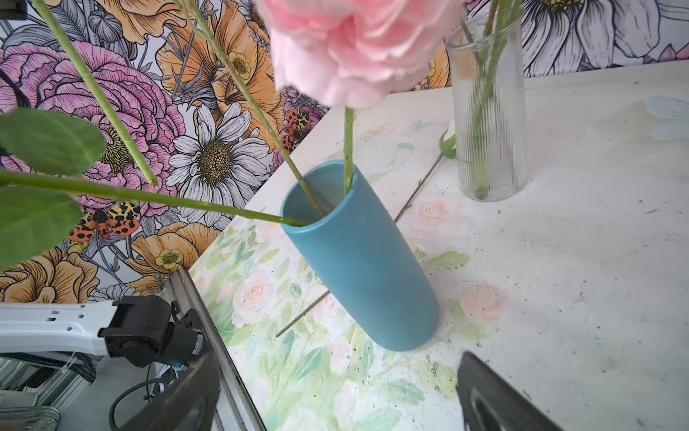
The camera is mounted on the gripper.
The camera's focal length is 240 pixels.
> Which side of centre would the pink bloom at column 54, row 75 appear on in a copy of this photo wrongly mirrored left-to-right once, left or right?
right
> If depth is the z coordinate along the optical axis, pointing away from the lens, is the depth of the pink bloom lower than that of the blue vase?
no
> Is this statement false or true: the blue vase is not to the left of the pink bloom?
true
